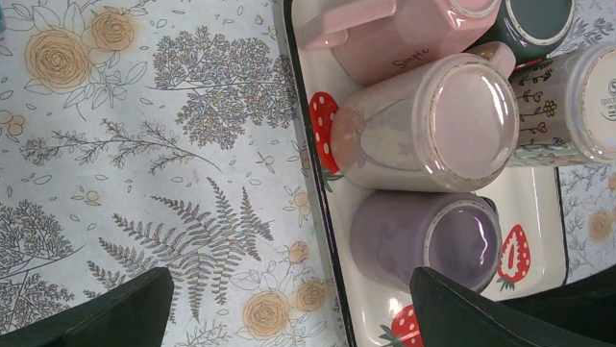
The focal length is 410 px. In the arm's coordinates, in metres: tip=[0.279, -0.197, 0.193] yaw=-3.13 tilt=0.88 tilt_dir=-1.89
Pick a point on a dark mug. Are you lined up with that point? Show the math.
Dark mug: at (533, 13)
Going straight down, the gripper lands at: (209, 230)
Gap right in the picture ≈ 0.219 m
Gap up in the picture ≈ 0.159 m
Picture right, in the arm's axes = (cos(yaw), sin(yaw)) = (cos(-3.13), sin(-3.13)) = (-1.000, -0.012)
Picture up, in the arm's axes = (-sin(yaw), cos(yaw)) = (0.012, -1.000)
Move = gap right × picture right + gap up × picture up = 0.219 × (-1.000, -0.012) + 0.159 × (0.012, -1.000) = (-0.217, -0.162) m
New position = tip + move = (0.279, -0.197) + (-0.217, -0.162) = (0.062, -0.359) m
Distance to move = √((-0.217)² + (-0.162)²) = 0.271 m
Lined up (within 0.02 m)? 0.271 ≥ 0.02, so no
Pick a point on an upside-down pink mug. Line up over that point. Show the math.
Upside-down pink mug: at (457, 123)
Going straight down, the gripper lands at: (209, 230)
Gap right in the picture ≈ 0.129 m
Gap up in the picture ≈ 0.071 m
Picture right, in the arm's axes = (cos(yaw), sin(yaw)) = (cos(-3.13), sin(-3.13)) = (-1.000, -0.012)
Picture up, in the arm's axes = (-sin(yaw), cos(yaw)) = (0.012, -1.000)
Move = gap right × picture right + gap up × picture up = 0.129 × (-1.000, -0.012) + 0.071 × (0.012, -1.000) = (-0.128, -0.073) m
New position = tip + move = (0.279, -0.197) + (-0.128, -0.073) = (0.151, -0.270) m
Distance to move = √((-0.128)² + (-0.073)²) = 0.147 m
Lined up before moving (within 0.02 m)? 0.147 ≥ 0.02, so no
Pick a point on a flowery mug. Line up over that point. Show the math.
Flowery mug: at (592, 105)
Going straight down, the gripper lands at: (209, 230)
Gap right in the picture ≈ 0.248 m
Gap up in the picture ≈ 0.091 m
Picture right, in the arm's axes = (cos(yaw), sin(yaw)) = (cos(-3.13), sin(-3.13)) = (-1.000, -0.012)
Picture up, in the arm's axes = (-sin(yaw), cos(yaw)) = (0.012, -1.000)
Move = gap right × picture right + gap up × picture up = 0.248 × (-1.000, -0.012) + 0.091 × (0.012, -1.000) = (-0.247, -0.094) m
New position = tip + move = (0.279, -0.197) + (-0.247, -0.094) = (0.032, -0.291) m
Distance to move = √((-0.247)² + (-0.094)²) = 0.264 m
Lined up before moving (within 0.02 m)? 0.264 ≥ 0.02, so no
